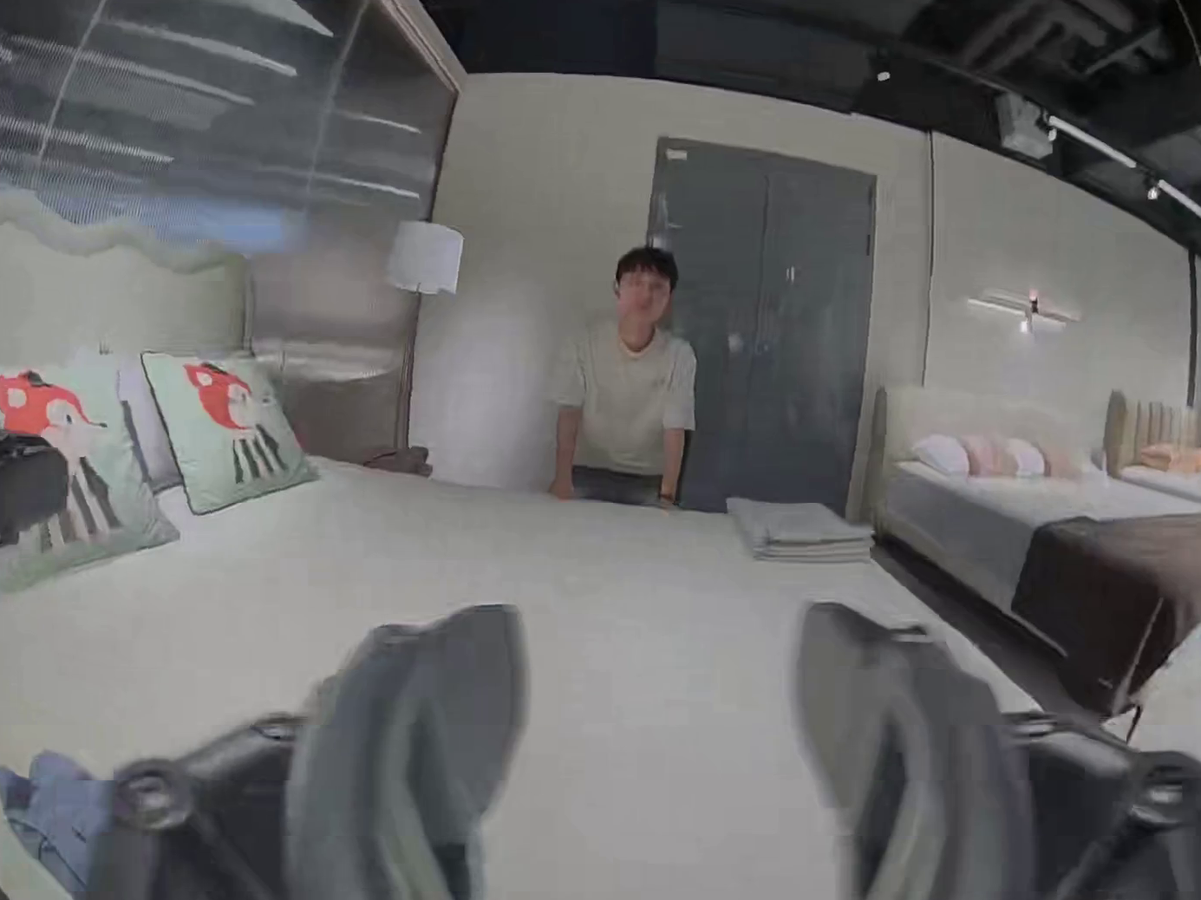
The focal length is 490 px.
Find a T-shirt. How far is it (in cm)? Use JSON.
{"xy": [630, 399], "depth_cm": 148.8}
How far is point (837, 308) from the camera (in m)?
2.906
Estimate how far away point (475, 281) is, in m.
2.733
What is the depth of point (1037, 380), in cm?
296.7
